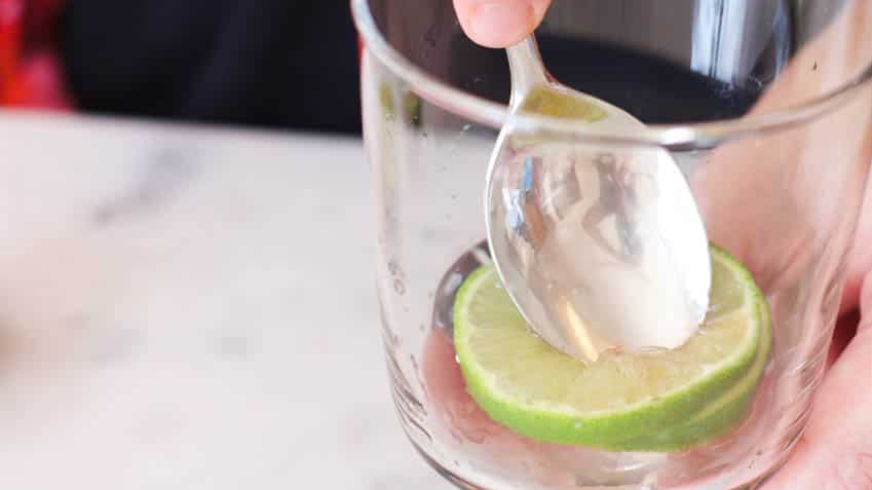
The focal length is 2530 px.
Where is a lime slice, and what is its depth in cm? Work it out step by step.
Location: (614, 381)
Opposite edges: (462, 373), (762, 370)
Span in pixels = sqrt((762 - 462)**2 + (373 - 370)**2) = 300 px
Actual span ~ 4.8 cm
Distance = focal length * actual span / span in pixels = 2530 * 4.8 / 300 = 40.5 cm
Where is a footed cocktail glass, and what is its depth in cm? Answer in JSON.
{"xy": [758, 176], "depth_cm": 38.9}
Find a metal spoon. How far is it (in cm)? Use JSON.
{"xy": [586, 211], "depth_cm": 40.3}
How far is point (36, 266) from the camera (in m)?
0.512
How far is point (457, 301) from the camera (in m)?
0.421
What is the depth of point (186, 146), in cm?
55.9
